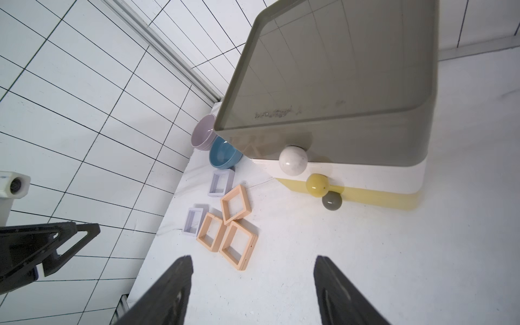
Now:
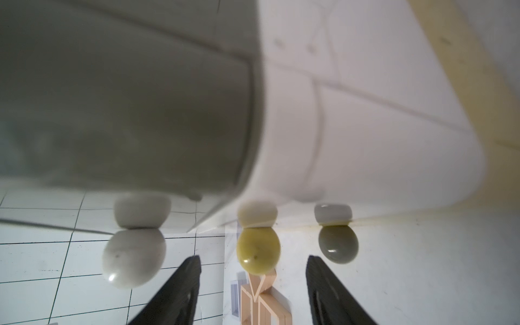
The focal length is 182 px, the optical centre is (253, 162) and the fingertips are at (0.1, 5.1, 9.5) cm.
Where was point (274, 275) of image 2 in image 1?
[250, 211]
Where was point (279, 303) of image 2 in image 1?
[248, 229]
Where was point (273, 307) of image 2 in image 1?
[245, 230]
